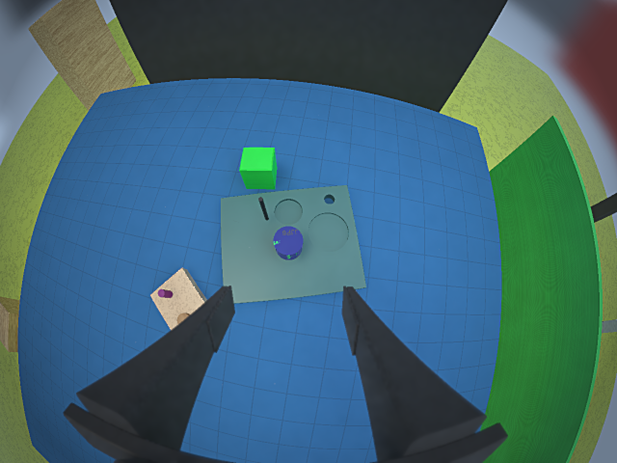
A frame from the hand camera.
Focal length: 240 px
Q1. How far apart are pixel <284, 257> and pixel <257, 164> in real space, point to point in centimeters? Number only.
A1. 11.6

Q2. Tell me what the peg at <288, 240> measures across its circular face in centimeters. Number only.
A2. 3.3

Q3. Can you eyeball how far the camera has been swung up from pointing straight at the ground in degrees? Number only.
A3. 17

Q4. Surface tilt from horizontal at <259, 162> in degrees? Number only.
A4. 0

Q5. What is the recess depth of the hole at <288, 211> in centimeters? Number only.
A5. 0.5

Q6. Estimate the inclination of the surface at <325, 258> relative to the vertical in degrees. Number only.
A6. 90

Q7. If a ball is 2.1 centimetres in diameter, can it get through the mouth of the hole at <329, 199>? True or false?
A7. false

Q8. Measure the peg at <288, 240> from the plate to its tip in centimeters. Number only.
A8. 3.1

